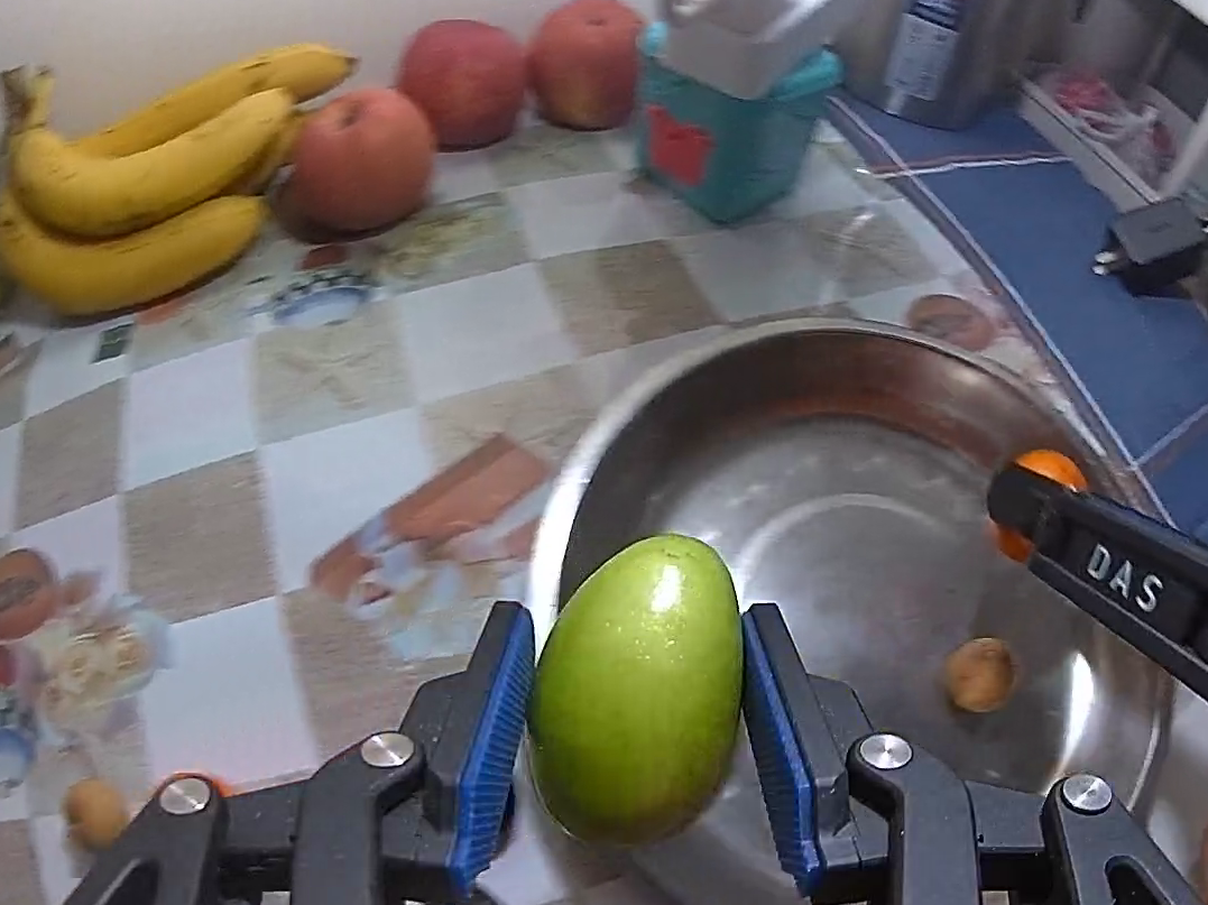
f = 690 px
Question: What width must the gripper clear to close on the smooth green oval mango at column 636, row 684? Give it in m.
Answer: To fit around the smooth green oval mango at column 636, row 684, the fingers should spread 0.032 m.

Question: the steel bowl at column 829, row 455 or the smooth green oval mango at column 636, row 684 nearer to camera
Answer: In this photo, of the steel bowl at column 829, row 455 and the smooth green oval mango at column 636, row 684, the one closer to the camera is the smooth green oval mango.

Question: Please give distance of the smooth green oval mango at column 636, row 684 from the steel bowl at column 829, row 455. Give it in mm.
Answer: The smooth green oval mango at column 636, row 684 and the steel bowl at column 829, row 455 are 184 mm apart.

